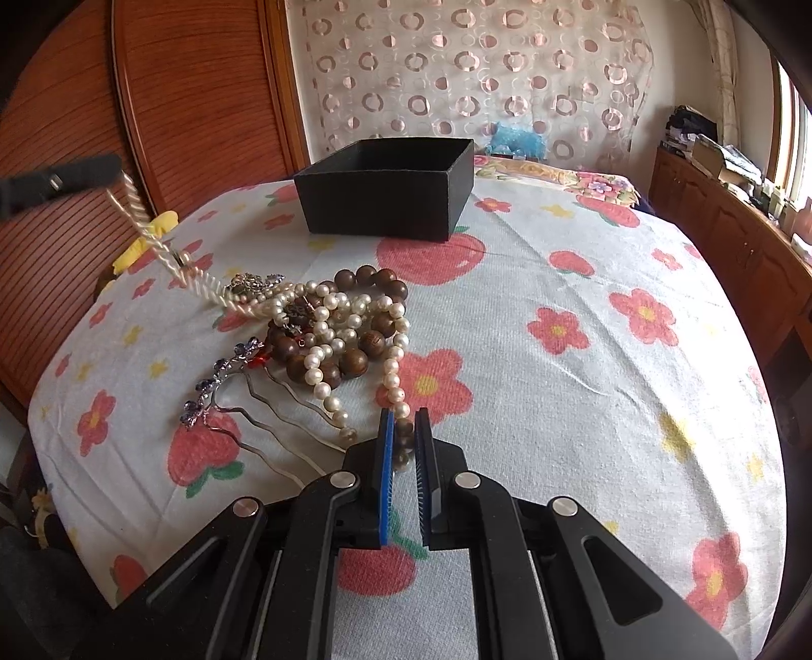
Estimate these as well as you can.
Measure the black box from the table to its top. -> 5.7 centimetres
